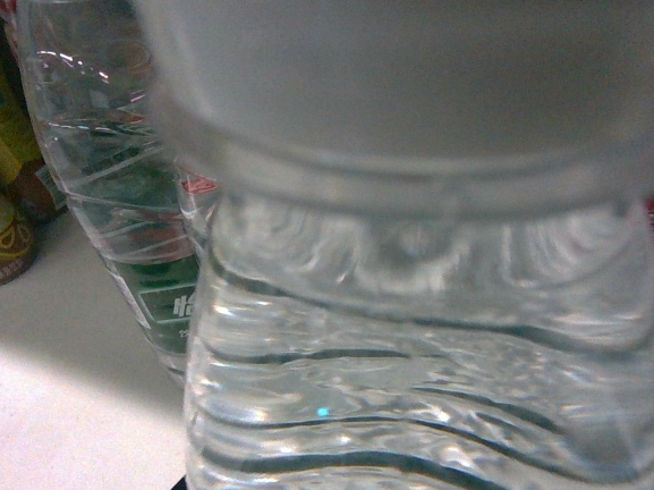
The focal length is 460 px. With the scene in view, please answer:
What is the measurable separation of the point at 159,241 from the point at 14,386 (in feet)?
0.61

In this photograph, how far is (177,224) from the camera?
151 mm

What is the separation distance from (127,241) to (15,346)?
7.69 inches

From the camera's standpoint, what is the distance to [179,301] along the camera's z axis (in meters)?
0.17

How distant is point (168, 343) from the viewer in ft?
0.62

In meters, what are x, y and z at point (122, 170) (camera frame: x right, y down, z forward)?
(-0.062, -0.023, 0.139)

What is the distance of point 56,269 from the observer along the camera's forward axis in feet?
1.09

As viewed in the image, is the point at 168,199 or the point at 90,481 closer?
the point at 168,199

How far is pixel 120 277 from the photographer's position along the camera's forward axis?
0.556ft

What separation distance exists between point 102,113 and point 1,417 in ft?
0.70

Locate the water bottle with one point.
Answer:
(426, 379)

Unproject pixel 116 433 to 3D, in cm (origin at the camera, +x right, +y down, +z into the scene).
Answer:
(-11.1, 9.9, 23.6)

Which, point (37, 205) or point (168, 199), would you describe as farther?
point (37, 205)

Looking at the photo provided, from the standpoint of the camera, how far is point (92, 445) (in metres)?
0.23

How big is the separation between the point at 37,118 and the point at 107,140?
24 mm

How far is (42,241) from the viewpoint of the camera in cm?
35.7

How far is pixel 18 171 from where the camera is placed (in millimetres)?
330
